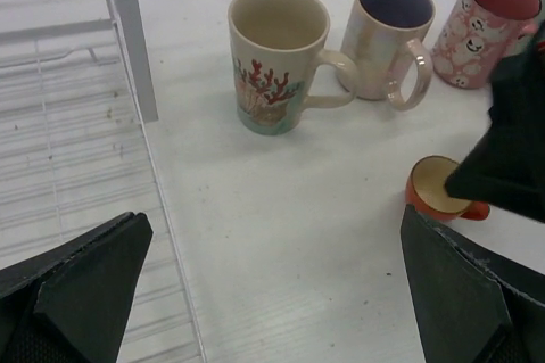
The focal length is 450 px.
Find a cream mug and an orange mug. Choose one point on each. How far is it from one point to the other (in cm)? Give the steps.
Cream mug: pixel (279, 22), depth ≈ 43.8 cm
Orange mug: pixel (426, 192), depth ≈ 42.1 cm
Gap across the image ≈ 21.8 cm
Depth gap = 43.8 − 42.1 = 1.7 cm
Distance = √(gap across the image² + depth gap²) = √(21.8² + 1.7²) = 21.9 cm
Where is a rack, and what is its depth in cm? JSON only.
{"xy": [39, 101], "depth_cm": 48.5}
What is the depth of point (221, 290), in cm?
40.2
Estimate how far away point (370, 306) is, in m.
0.409
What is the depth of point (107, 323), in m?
0.122
